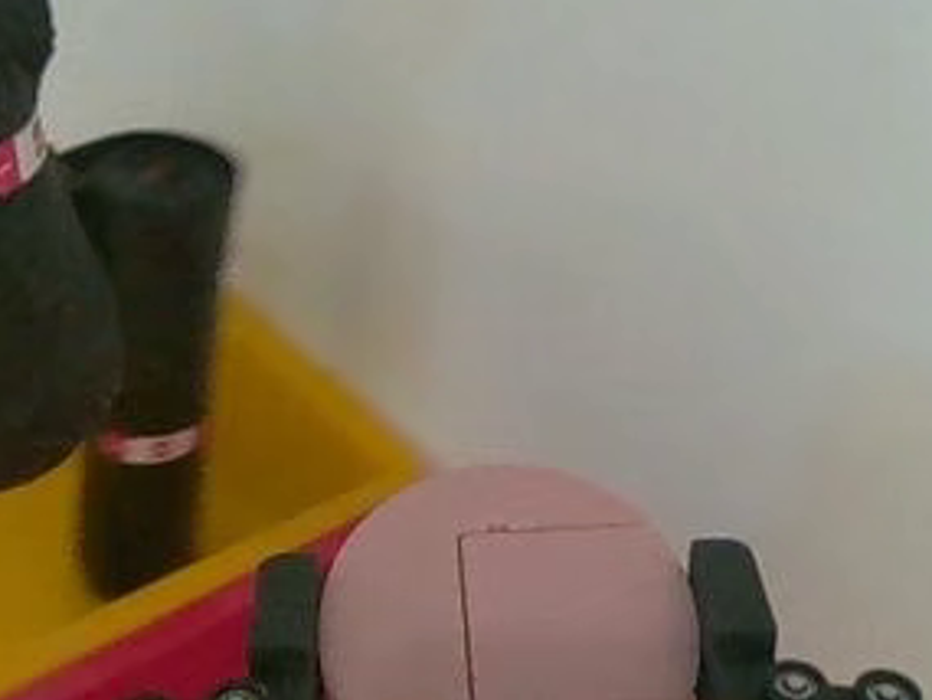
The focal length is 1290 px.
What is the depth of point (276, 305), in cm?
49.0
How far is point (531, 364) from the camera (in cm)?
39.8
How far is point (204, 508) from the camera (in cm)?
48.9
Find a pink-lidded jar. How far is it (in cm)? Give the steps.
Location: (505, 613)
Edge pixels: (326, 680), (694, 649)
Size in the image = sqrt((694 - 326)**2 + (680 - 649)**2) = 369 px
Physical size ~ 4.6 cm
Distance from the camera = focal length * physical size / size in the image = 1290 * 4.6 / 369 = 16.1 cm
